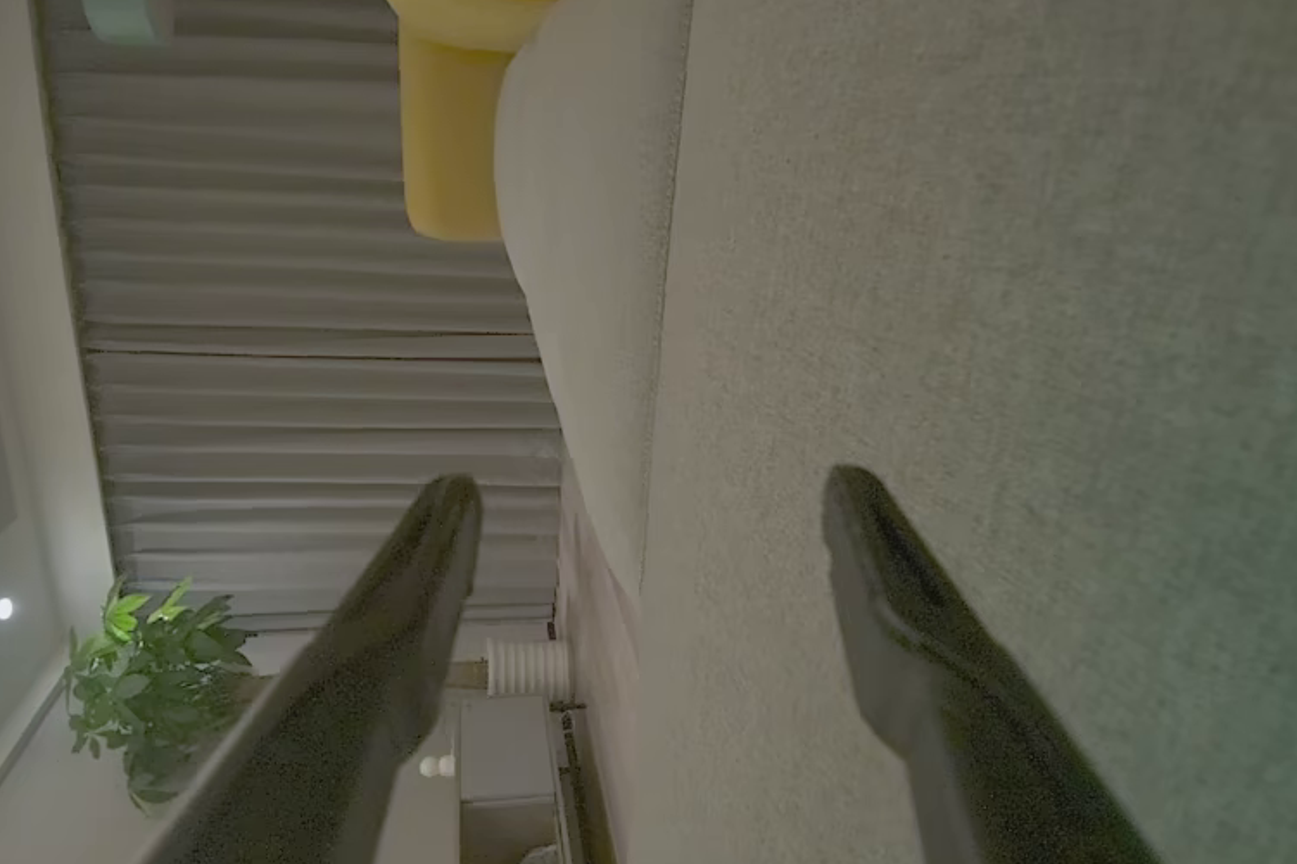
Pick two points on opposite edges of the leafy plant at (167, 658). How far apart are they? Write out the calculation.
Actual size ≈ 71.7 cm
Edges: (91, 754), (216, 597)
Size in pixels = √((216 - 91)² + (754 - 597)²) = 201 px
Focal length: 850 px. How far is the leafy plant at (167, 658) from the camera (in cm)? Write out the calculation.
Distance from the camera = focal length × actual size / size in pixels = 850 × 71.7 / 201 = 303.2 cm
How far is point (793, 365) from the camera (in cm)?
22.5
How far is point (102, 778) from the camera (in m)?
3.144
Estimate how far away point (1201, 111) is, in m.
0.109
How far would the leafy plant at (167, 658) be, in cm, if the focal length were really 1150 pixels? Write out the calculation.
Distance from the camera = focal length × actual size / size in pixels = 1150 × 71.7 / 201 = 410.2 cm
